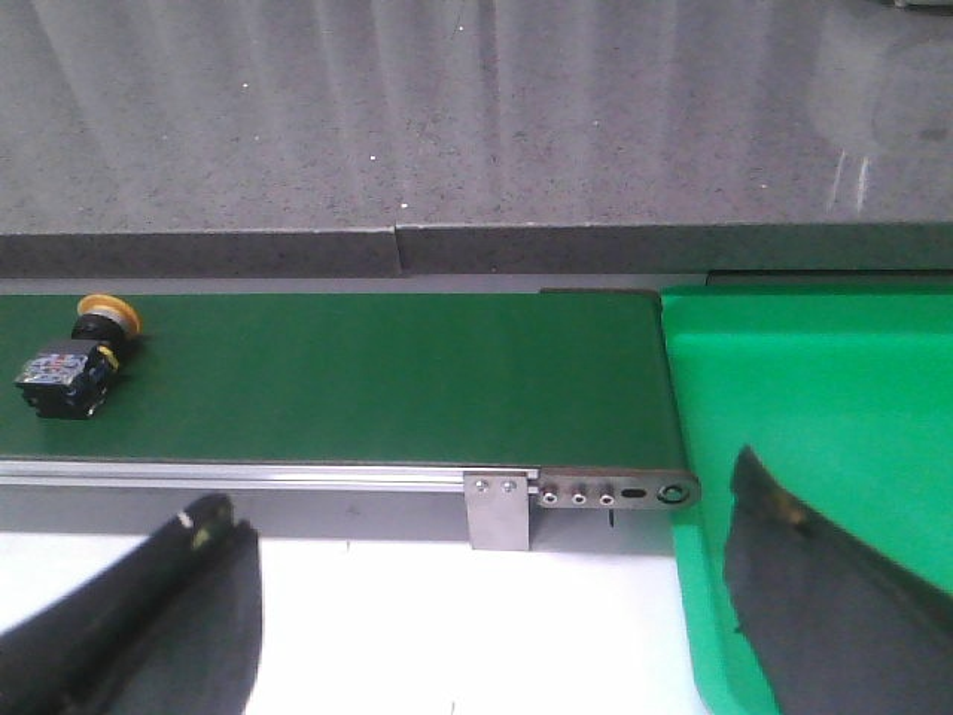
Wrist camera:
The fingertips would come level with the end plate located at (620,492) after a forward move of 23 cm.
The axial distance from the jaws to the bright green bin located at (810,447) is 31 cm.
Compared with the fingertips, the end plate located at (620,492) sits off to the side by 7 cm to the right.
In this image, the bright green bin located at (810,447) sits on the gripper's right.
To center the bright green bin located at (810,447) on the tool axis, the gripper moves 21 cm to the right and 15 cm down.
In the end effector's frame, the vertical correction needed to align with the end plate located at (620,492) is 13 cm down.
